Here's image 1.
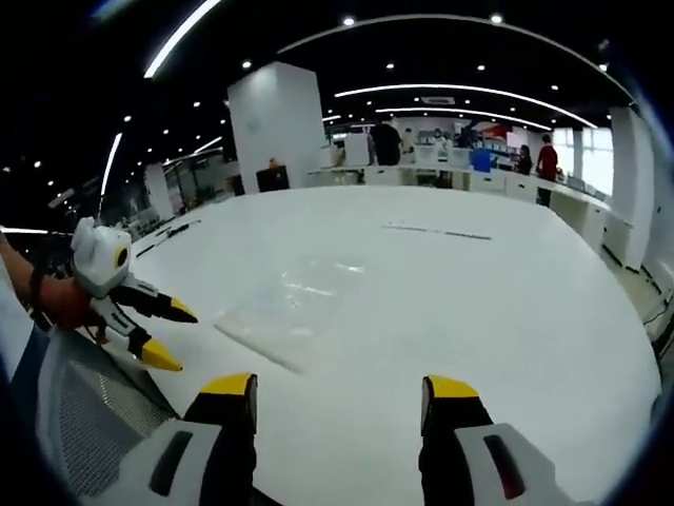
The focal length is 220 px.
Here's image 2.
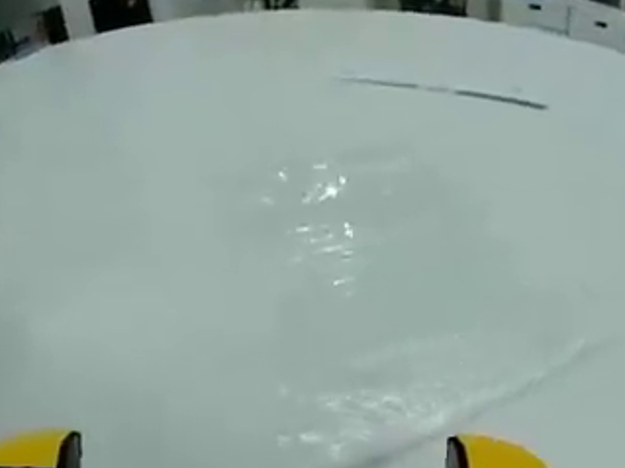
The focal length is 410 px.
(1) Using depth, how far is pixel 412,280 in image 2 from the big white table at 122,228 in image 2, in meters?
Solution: About 0.21 m.
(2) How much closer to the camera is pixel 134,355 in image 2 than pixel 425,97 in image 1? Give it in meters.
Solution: 3.71 m.
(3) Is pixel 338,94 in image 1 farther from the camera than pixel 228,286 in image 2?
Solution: Yes.
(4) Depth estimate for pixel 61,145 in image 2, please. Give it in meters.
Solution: About 0.44 m.
